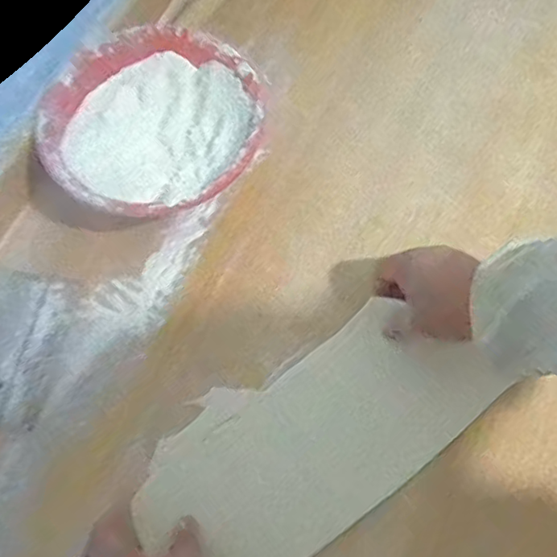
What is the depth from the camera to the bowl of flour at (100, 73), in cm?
55.4
